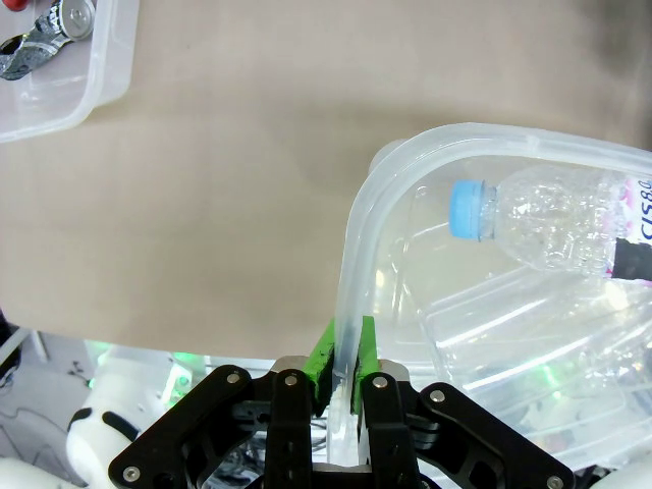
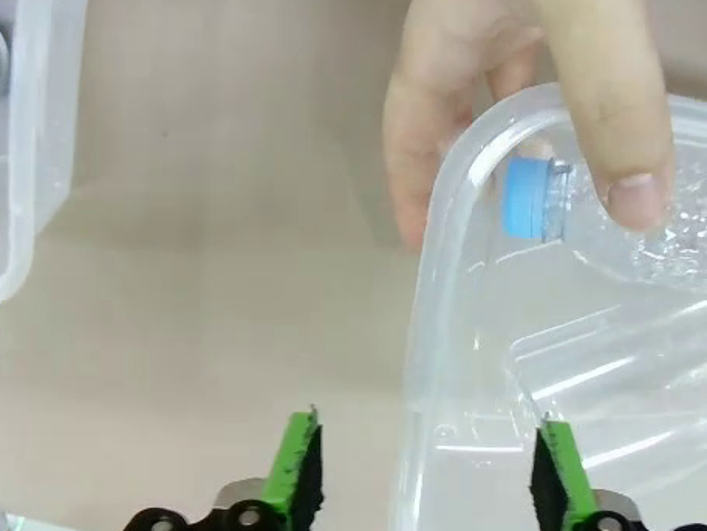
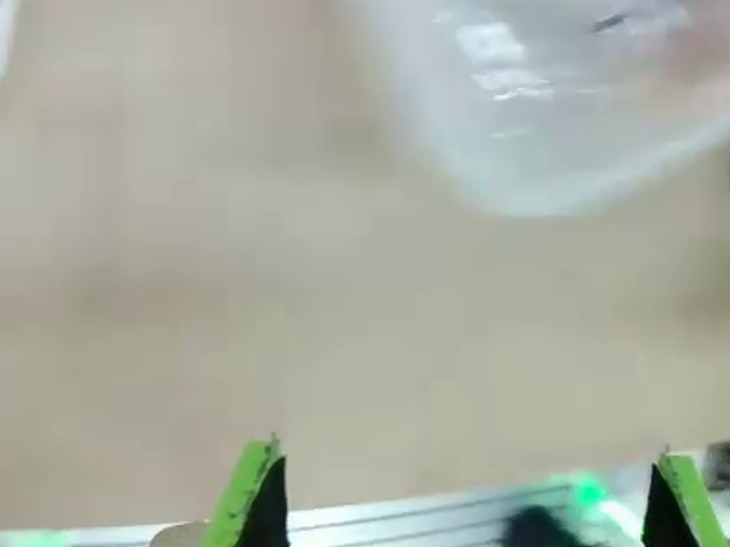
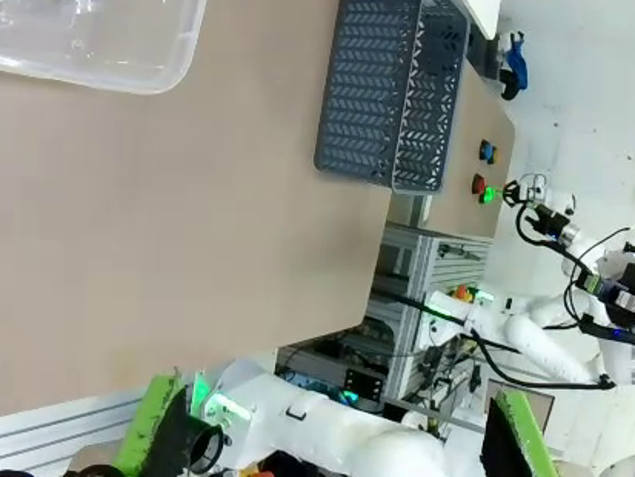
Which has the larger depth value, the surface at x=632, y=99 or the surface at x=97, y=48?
The surface at x=632, y=99.
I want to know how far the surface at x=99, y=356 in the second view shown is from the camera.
0.348 m.
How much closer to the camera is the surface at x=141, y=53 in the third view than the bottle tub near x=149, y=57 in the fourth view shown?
0.118 m.
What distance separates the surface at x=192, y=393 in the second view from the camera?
0.360 m.
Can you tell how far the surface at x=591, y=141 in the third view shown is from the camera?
0.497 m.
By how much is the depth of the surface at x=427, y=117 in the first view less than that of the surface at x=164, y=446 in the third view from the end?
0.055 m.
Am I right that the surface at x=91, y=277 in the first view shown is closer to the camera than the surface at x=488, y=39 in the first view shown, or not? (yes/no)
No.
